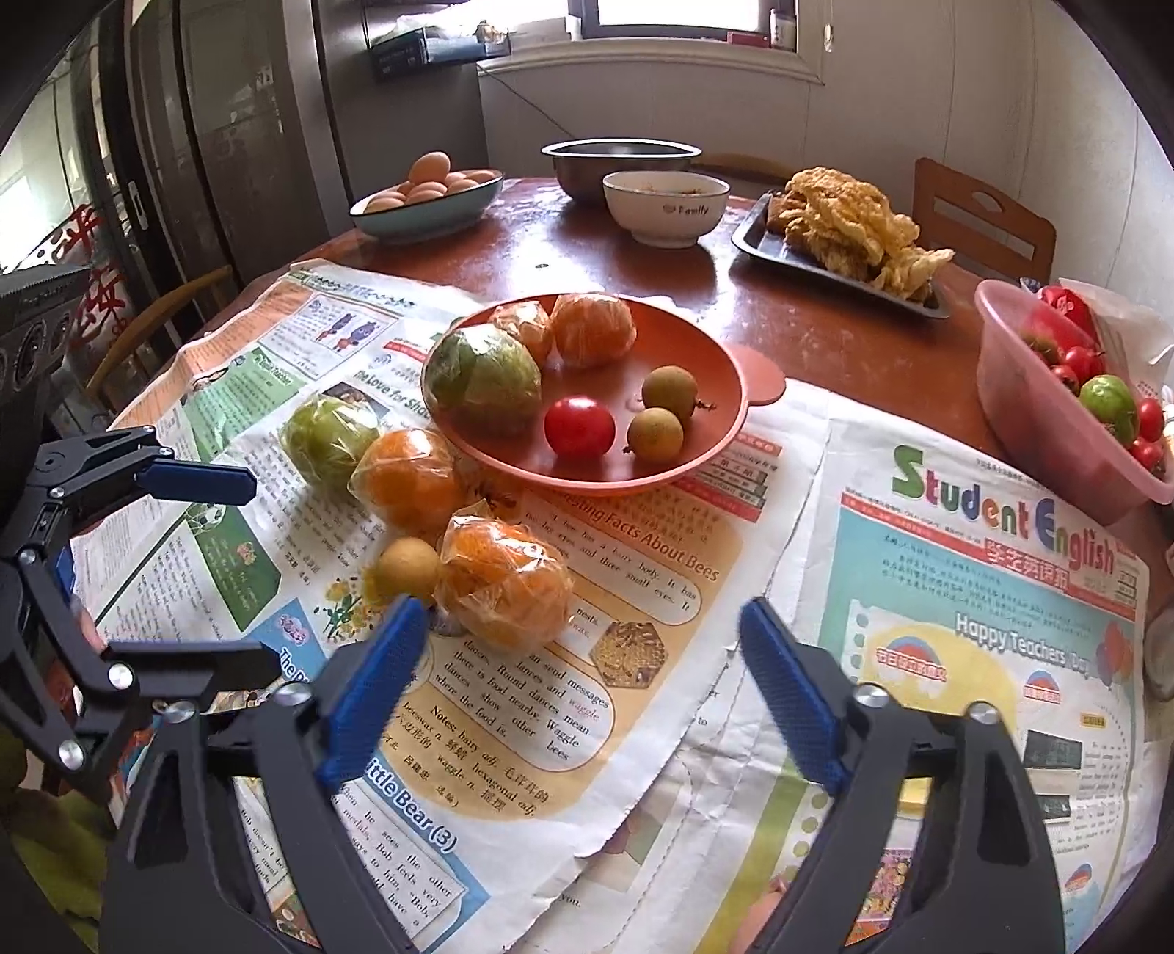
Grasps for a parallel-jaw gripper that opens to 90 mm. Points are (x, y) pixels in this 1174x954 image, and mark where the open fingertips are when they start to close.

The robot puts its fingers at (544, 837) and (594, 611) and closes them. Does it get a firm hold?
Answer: No

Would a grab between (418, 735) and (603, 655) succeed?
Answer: No

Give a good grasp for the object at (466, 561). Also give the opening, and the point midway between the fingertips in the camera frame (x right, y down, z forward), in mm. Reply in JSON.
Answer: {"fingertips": [[423, 645], [597, 572]], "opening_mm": 62, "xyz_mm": [-23, 41, 141]}

